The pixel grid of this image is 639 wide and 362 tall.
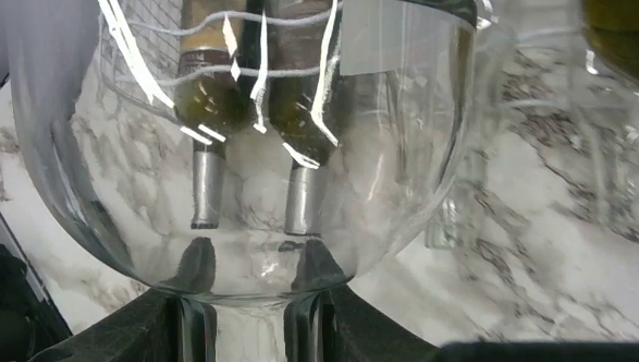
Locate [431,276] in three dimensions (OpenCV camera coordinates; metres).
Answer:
(0.078, 0.067, 0.336)

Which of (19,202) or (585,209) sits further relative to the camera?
(19,202)

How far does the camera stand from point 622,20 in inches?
7.65

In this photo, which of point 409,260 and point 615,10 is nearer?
point 615,10

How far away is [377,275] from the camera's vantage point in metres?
0.345

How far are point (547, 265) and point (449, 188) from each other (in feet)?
0.261

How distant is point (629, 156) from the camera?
1.047ft

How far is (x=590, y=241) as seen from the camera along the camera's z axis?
314 mm

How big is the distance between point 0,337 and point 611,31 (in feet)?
1.515

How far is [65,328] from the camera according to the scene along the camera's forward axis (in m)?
0.413

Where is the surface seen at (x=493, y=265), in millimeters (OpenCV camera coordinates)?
(116, 57, 326)

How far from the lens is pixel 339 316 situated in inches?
3.62

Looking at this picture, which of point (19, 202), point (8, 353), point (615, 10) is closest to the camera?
point (615, 10)

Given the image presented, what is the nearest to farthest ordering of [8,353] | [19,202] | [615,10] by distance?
1. [615,10]
2. [8,353]
3. [19,202]

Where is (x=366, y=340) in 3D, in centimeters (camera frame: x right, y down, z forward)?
(0.8, 2.7, 7.9)

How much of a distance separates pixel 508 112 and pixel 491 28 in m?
0.065

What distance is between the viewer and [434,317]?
1.080ft

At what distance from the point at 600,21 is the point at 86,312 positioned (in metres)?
0.428

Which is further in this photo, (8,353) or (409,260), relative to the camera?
(8,353)

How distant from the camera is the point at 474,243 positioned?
333 mm

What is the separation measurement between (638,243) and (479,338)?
112 millimetres

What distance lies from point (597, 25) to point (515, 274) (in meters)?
0.171

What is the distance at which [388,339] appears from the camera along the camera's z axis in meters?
0.080
